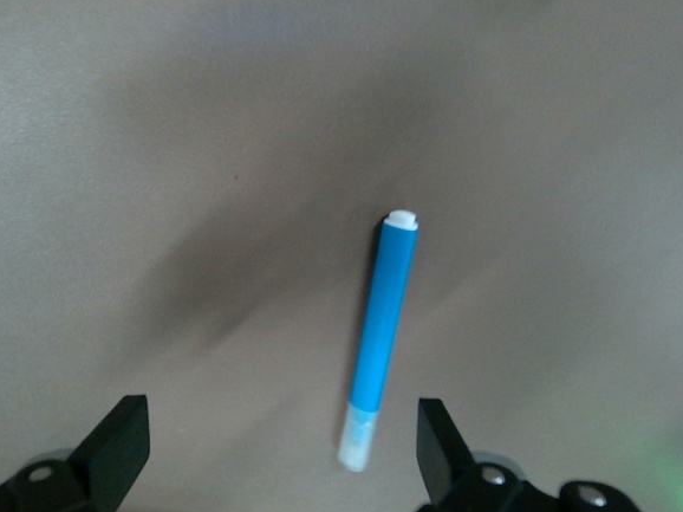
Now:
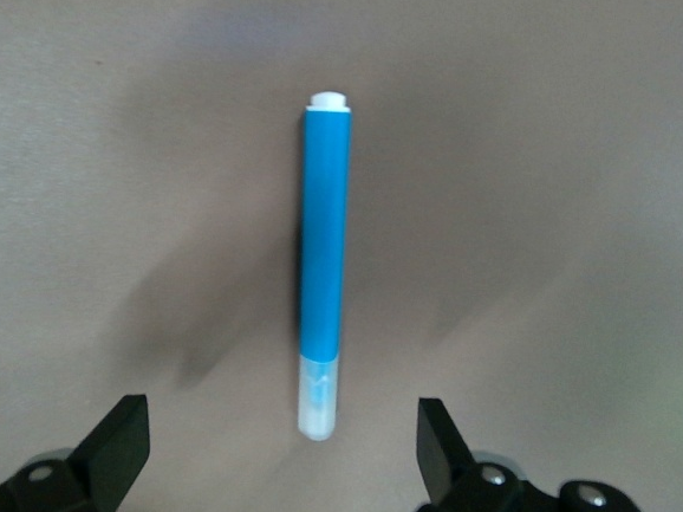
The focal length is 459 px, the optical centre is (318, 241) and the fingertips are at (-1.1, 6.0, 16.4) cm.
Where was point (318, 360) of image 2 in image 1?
[364, 409]
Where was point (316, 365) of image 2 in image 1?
[361, 414]
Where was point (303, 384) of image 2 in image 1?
[348, 426]
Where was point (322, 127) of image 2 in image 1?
[396, 240]
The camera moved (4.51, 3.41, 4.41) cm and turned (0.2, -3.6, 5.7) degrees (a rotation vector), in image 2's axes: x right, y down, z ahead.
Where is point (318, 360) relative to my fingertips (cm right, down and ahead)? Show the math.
In image 1: (364, 409)
Lens distortion: small
Without the rotation = (364, 409) rotated by (-0.2, 3.6, -5.7) degrees = (410, 406)
Parallax in x = 410 - 318 = 92 px
Pixels from centre = 410 - 318 = 92 px
Depth = (focal length * move right - pixels from centre * move ahead) / parallax = (459 * 4.51 - 92 * 4.41) / 92 = (2070.09 - 405.72) / 92 = 1664.37 / 92 = 18.1 cm
Right of the camera = (x - centre x) * depth / focal length = (318 - 318) * 18.1 / 459 = 0.0 cm
Down from the camera = (y - centre y) * depth / focal length = (360 - 241) * 18.1 / 459 = 4.7 cm
From the fingertips = (right, down, depth) - fingertips = (0.0, 4.7, 18.1) - (-1.1, 6.0, 16.4) = (1.1, -1.3, 1.7) cm
Between the fingers? no
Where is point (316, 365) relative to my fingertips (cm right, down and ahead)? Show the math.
In image 1: (361, 414)
Lens distortion: small
Without the rotation = (361, 414) rotated by (-0.2, 3.6, -5.7) degrees = (408, 411)
Parallax in x = 408 - 316 = 92 px
Pixels from centre = 408 - 318 = 90 px
Depth = (focal length * move right - pixels from centre * move ahead) / parallax = (459 * 4.51 - 90 * 4.41) / 92 = (2070.09 - 396.9) / 92 = 1673.19 / 92 = 18.2 cm
Right of the camera = (x - centre x) * depth / focal length = (316 - 318) * 18.2 / 459 = -0.1 cm
Down from the camera = (y - centre y) * depth / focal length = (365 - 241) * 18.2 / 459 = 4.9 cm
From the fingertips = (right, down, depth) - fingertips = (-0.1, 4.9, 18.2) - (-1.1, 6.0, 16.4) = (1.0, -1.1, 1.8) cm
Between the fingers? no
